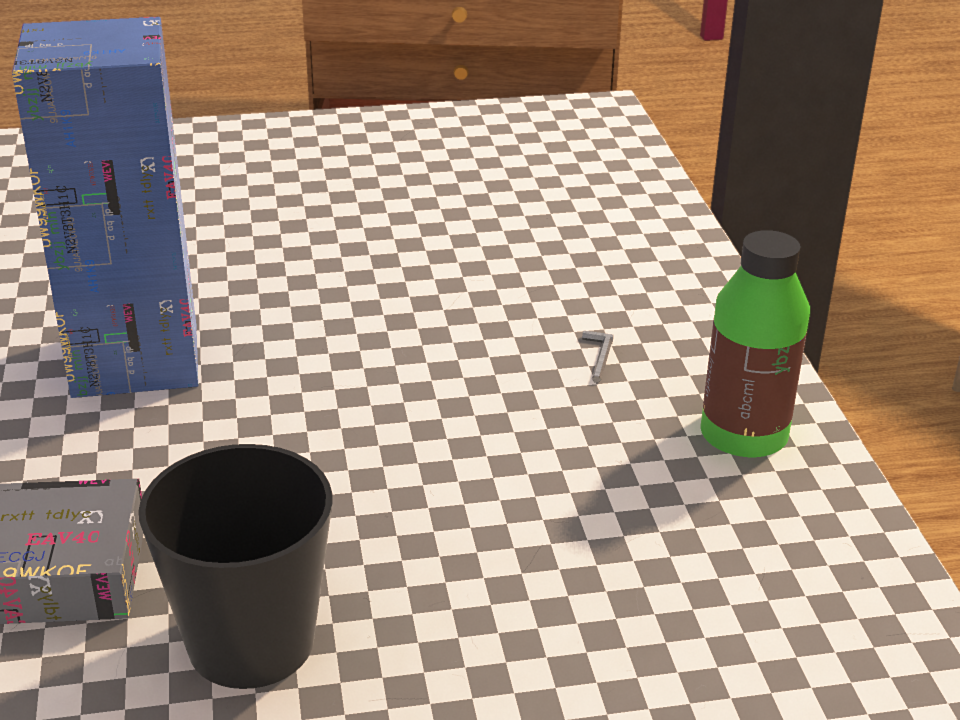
Between the hex key at (x=602, y=353) and the cup at (x=234, y=523), the more distant from the lens is the hex key.
Between the surface at (x=838, y=62) and the surface at (x=208, y=567), the more distant from the lens is the surface at (x=838, y=62).
The depth at the surface at (x=479, y=378) is thirty-four inches.
distance from the bottle at (x=756, y=349) to the surface at (x=334, y=553) is roughly ten inches
